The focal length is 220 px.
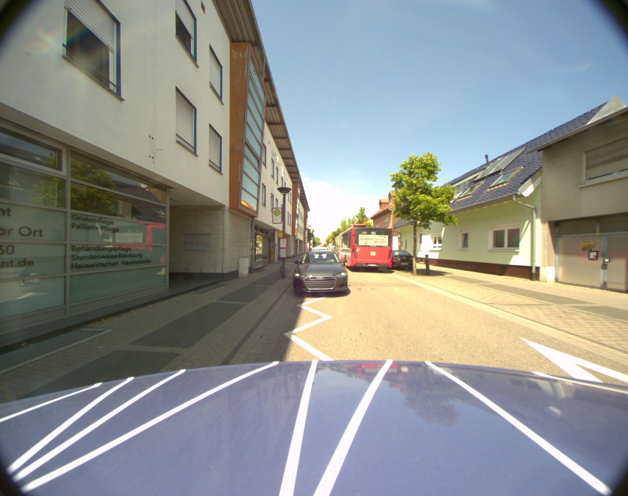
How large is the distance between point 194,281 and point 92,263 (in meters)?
4.74

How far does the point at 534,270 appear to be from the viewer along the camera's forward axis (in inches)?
400

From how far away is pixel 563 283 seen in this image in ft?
30.9

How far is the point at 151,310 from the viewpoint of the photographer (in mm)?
5384

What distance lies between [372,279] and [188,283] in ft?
27.8

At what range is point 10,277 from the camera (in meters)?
3.25

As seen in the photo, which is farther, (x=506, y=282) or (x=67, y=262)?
(x=506, y=282)

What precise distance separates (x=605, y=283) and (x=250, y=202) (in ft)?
49.6

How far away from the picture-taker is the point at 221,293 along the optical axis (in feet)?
25.1

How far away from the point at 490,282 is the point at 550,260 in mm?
2398

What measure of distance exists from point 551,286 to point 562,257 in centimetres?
132

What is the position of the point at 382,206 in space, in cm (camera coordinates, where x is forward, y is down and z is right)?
(3666, -730, 1126)

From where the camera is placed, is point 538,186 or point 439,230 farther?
point 439,230

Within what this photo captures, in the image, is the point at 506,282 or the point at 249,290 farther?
the point at 506,282

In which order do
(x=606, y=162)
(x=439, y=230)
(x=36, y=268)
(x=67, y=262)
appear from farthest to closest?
(x=439, y=230) > (x=606, y=162) > (x=67, y=262) > (x=36, y=268)

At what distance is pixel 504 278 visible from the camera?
11677 millimetres

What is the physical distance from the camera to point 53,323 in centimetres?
372

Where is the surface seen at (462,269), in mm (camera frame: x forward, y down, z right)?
(15398, 1356, 10288)

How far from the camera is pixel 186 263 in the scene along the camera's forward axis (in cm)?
910

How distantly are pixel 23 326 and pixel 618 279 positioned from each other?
1564 centimetres

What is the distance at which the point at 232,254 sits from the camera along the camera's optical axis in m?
9.81

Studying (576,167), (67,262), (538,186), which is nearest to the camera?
(67,262)

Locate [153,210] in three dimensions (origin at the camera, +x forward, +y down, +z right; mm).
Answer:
(6237, -1129, -4567)
